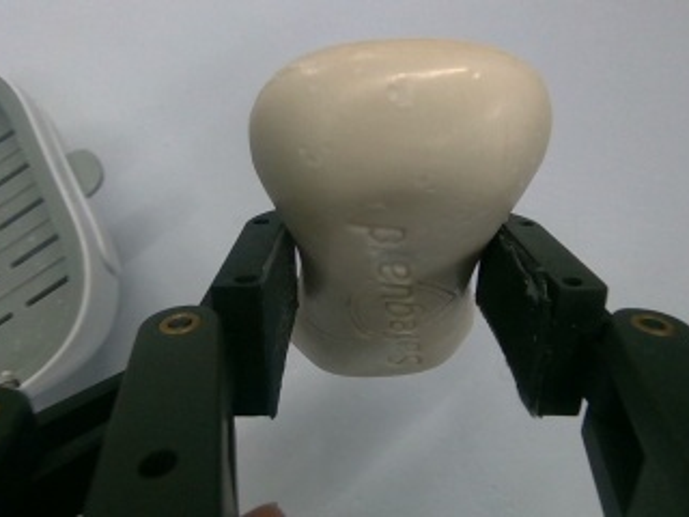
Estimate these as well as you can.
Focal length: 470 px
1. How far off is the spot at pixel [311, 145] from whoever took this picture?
7.7 centimetres.
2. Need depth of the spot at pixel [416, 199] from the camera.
8.0 centimetres.
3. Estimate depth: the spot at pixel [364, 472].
18.9 centimetres.
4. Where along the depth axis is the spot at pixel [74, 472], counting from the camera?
6.4 centimetres.
